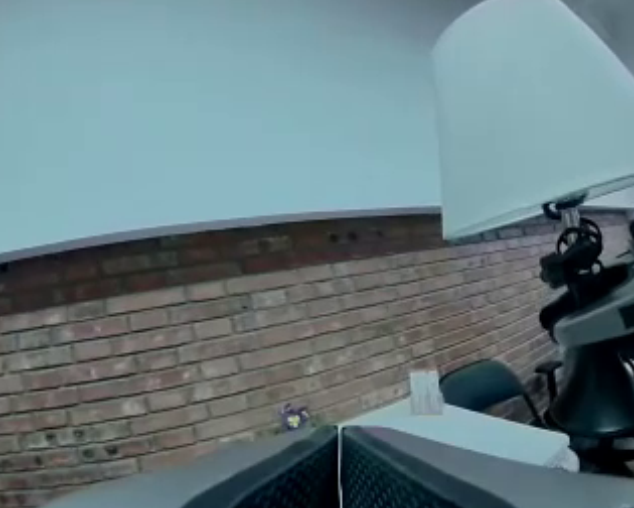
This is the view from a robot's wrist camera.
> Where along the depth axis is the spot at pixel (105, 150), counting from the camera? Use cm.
73.4 cm
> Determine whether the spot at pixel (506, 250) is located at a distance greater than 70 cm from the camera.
Yes
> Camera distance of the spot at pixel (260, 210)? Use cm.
84.7 cm
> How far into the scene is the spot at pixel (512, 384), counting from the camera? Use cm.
103.4 cm
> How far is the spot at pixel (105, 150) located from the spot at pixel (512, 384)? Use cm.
162.5 cm
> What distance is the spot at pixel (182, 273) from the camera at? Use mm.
866 mm
